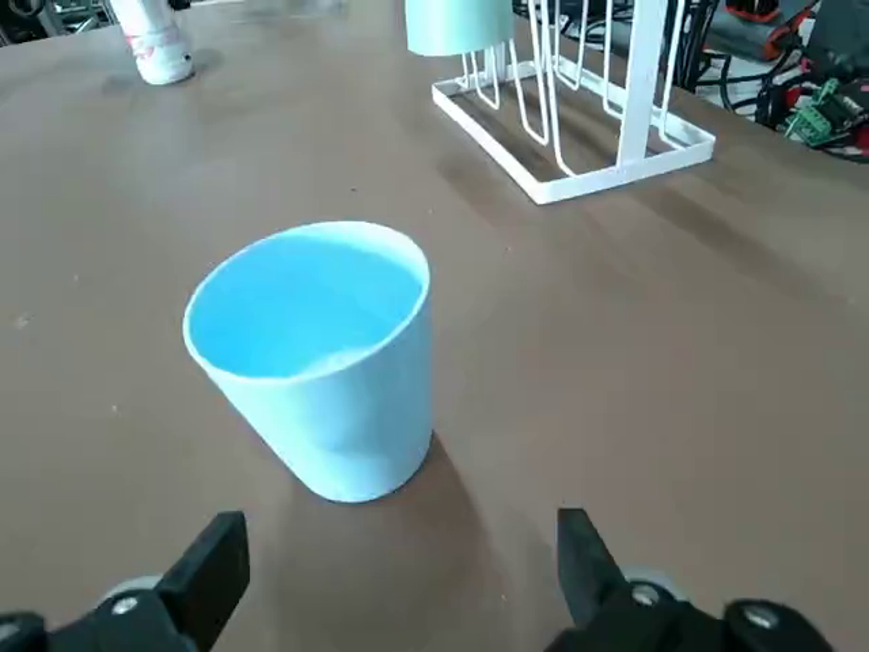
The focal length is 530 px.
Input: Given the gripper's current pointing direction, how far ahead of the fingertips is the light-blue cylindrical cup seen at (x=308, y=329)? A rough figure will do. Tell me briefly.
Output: 6 cm from the fingertips.
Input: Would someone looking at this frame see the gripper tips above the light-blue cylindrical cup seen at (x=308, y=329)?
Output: No.
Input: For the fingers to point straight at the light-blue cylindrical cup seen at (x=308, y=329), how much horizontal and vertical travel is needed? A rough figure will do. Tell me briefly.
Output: Roughly 4 cm to the left and 5 cm up.
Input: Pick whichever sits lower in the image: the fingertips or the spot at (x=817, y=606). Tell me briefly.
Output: In the image, the spot at (x=817, y=606) appears lower than the fingertips.
